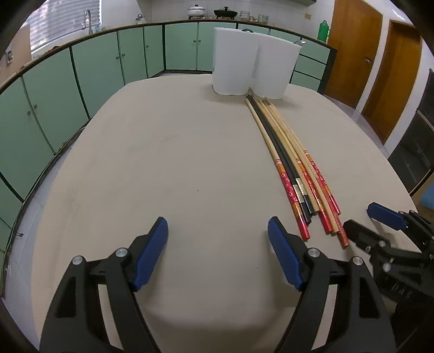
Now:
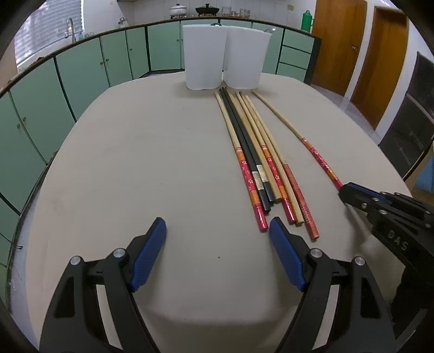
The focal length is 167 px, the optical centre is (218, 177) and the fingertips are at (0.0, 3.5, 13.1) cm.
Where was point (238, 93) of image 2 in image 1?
[264, 102]
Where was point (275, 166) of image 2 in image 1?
[310, 180]
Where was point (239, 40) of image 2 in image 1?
[269, 49]
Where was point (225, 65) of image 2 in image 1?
[254, 72]
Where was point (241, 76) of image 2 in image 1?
[268, 85]
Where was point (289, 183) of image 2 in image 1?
[324, 197]
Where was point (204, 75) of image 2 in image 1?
[232, 81]
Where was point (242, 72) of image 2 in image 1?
[269, 81]
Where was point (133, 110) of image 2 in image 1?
[159, 108]
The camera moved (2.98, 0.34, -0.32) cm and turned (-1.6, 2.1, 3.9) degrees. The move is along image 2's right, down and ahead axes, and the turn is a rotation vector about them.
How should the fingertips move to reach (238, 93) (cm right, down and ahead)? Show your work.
Match in image 1: (264, 102)
Lens distortion: too large to triangulate
Estimated depth ≈ 25.0 cm
Right of the camera ≈ 3.2 cm
Down from the camera ≈ -14.0 cm
From the fingertips = (right, down, depth) − fingertips = (3.2, -14.0, 25.0) − (0.0, 3.5, 13.1) = (3.2, -17.5, 11.9) cm
If I closed now, would that point be between the fingertips? no
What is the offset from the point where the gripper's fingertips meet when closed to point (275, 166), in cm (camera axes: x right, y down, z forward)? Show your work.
Match in image 1: (310, 180)
Lens distortion: too large to triangulate
Estimated depth ≈ 15.2 cm
Right of the camera ≈ 5.4 cm
Down from the camera ≈ -1.1 cm
From the fingertips = (right, down, depth) − fingertips = (5.4, -1.1, 15.2) − (0.0, 3.5, 13.1) = (5.4, -4.6, 2.1) cm
If I closed now, would that point be between the fingertips? no
